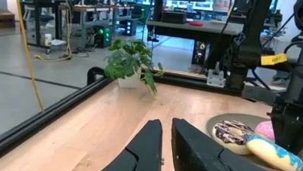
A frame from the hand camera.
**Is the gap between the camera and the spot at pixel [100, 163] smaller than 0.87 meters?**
yep

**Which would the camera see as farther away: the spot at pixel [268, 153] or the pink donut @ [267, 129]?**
Between the spot at pixel [268, 153] and the pink donut @ [267, 129], the greater distance from the camera belongs to the pink donut @ [267, 129].

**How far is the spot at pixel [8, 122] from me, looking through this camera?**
The spot at pixel [8, 122] appears at a camera distance of 1.81 meters.

